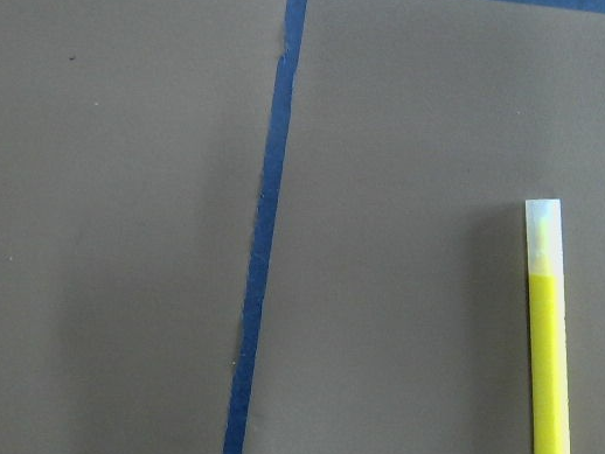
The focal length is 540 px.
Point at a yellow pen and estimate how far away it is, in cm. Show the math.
Location: (546, 340)
Edge pixels: (529, 339), (565, 338)
Span in the image = √((565 − 529)² + (339 − 338)²) = 36 px
Physical span ≈ 1.7 cm
Depth = focal length × physical span ÷ span in the image = 540 × 1.7 ÷ 36 = 25.5 cm
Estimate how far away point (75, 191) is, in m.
0.277
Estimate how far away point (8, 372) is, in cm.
27.7
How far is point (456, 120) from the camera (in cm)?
26.9
